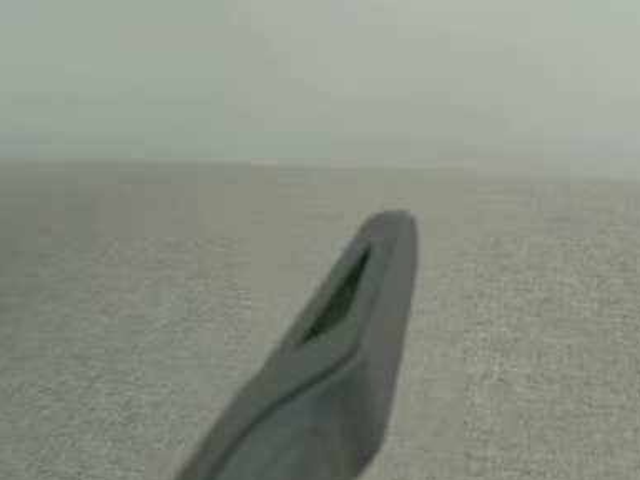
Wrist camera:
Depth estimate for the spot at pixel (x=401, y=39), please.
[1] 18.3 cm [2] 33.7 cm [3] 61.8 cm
[3]
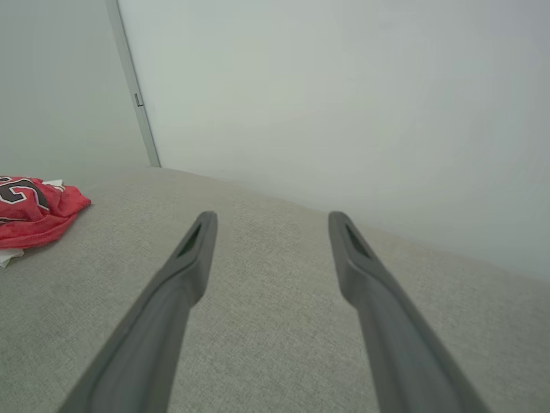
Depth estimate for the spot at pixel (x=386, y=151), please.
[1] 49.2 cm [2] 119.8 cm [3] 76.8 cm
[1]
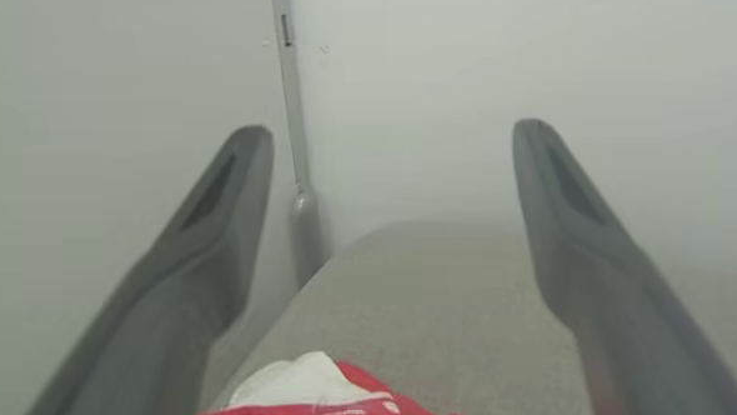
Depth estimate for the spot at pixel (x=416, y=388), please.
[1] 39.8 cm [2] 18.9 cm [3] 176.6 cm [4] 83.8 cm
[1]
